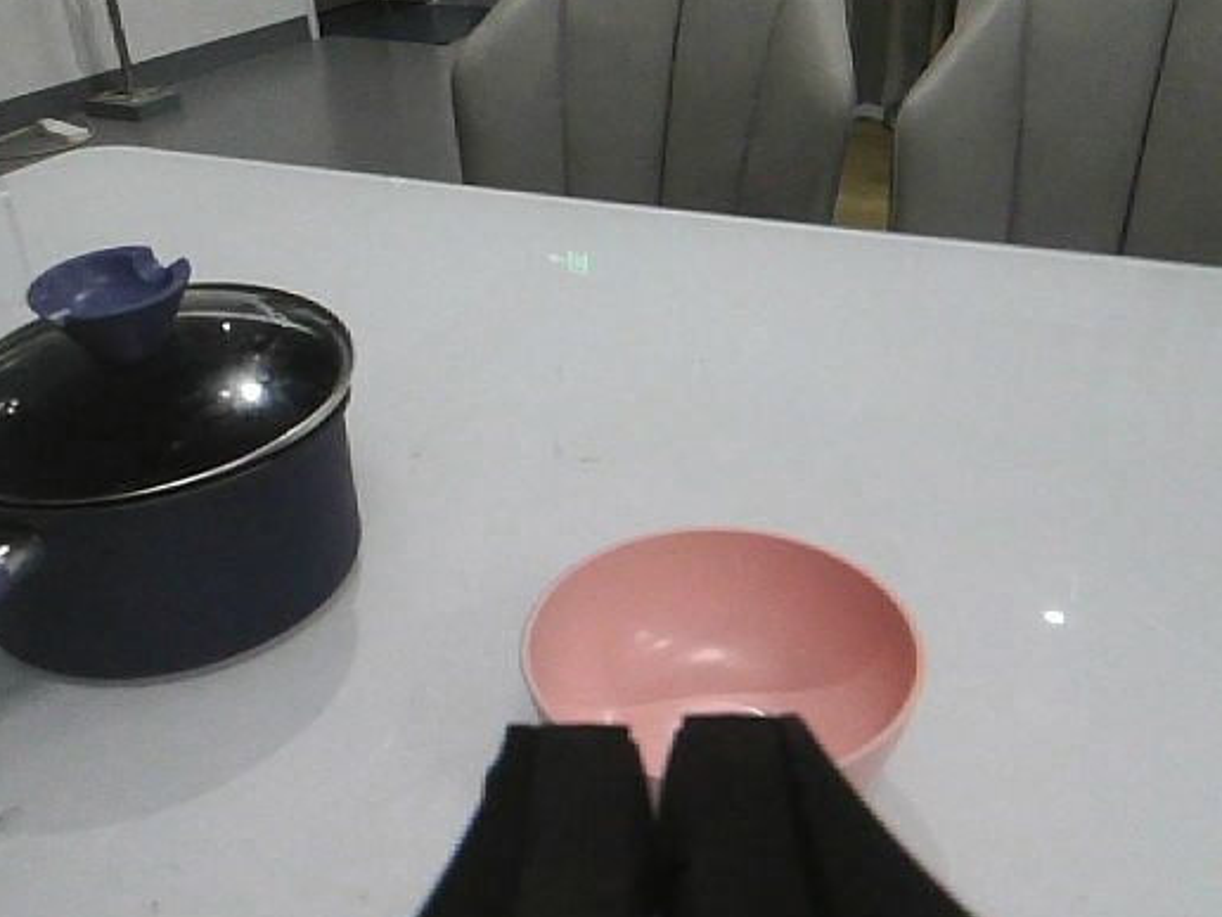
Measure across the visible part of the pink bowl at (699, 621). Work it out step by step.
Physical size ≈ 13.1 cm
Edges: (524, 648), (922, 661)
Size in the image = √((922 − 524)² + (661 − 648)²) = 398 px
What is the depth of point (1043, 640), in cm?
48.0
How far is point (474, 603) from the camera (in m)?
0.503
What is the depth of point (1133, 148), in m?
1.229
